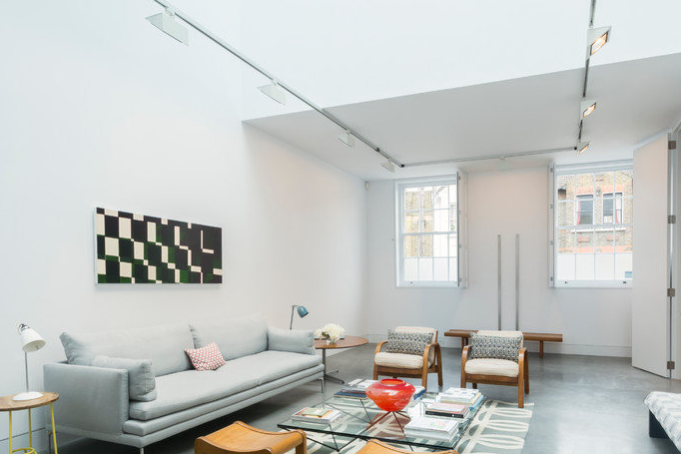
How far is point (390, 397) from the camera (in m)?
3.348
